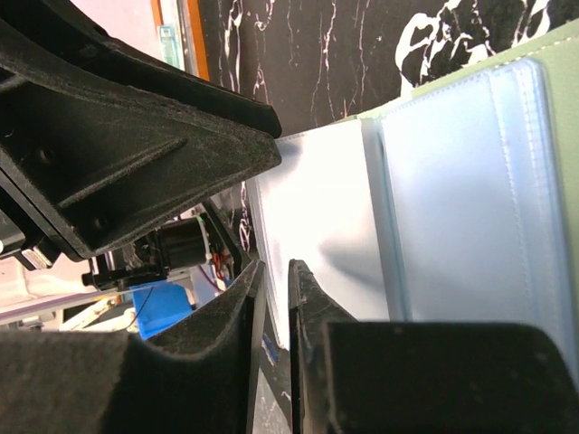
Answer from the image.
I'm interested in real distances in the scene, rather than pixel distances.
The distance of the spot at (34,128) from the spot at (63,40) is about 1.7in.
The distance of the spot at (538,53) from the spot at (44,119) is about 5.6in.
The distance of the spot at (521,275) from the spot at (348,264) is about 2.8in.
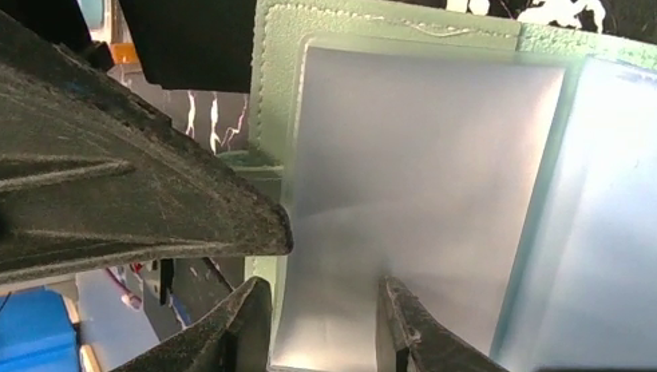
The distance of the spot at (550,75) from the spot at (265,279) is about 3.4in.
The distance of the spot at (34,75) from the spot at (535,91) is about 4.1in.
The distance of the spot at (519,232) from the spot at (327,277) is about 2.0in.
